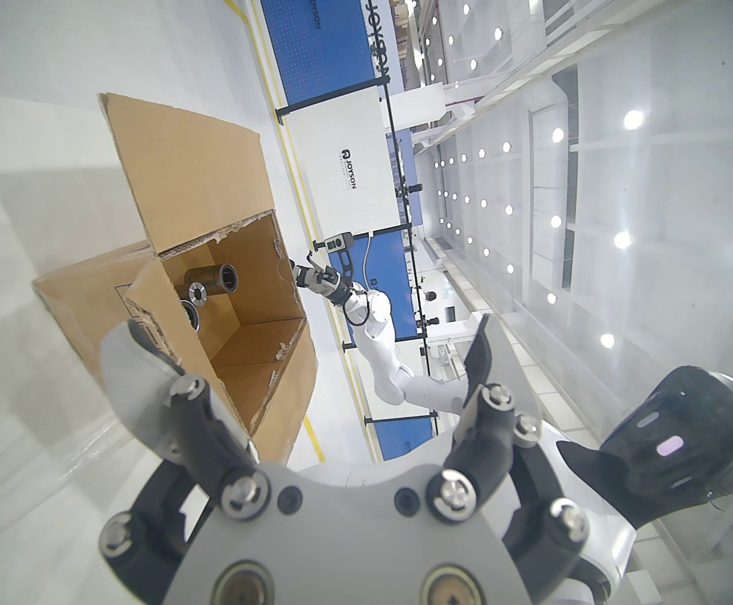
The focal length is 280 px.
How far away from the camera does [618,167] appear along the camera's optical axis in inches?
153.11

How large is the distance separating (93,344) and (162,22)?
196.4 centimetres

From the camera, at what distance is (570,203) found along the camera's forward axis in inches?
190.92

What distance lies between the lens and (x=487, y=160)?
679.4cm

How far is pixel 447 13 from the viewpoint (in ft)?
18.208

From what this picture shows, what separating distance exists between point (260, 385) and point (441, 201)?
8.573m

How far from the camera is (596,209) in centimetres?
436.7

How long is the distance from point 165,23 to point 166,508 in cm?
219.0

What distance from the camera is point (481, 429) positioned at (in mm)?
73

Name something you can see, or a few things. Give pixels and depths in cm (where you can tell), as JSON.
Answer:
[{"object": "small ring", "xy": [197, 293]}, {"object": "dark cylinder", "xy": [192, 315]}, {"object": "box", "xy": [189, 172], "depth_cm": 24.9}]

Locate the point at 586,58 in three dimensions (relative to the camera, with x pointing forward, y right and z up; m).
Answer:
(3.897, 3.779, 3.986)

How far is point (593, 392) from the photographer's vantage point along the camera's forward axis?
192.67 inches

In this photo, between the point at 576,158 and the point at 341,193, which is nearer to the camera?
the point at 341,193

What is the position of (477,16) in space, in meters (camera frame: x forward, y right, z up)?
(5.073, 2.571, 5.895)

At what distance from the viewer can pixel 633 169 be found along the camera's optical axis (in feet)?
12.039

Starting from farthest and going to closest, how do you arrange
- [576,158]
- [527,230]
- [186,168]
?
1. [527,230]
2. [576,158]
3. [186,168]

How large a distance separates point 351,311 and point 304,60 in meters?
3.045

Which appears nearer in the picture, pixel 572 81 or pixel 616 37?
pixel 616 37
